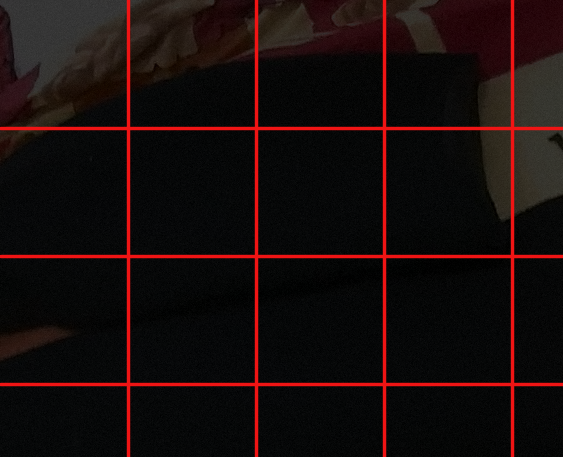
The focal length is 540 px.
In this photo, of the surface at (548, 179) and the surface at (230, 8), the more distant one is the surface at (230, 8).
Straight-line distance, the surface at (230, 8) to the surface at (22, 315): 0.546m.
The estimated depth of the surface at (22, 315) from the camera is 0.228m.
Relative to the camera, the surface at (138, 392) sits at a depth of 0.158m.
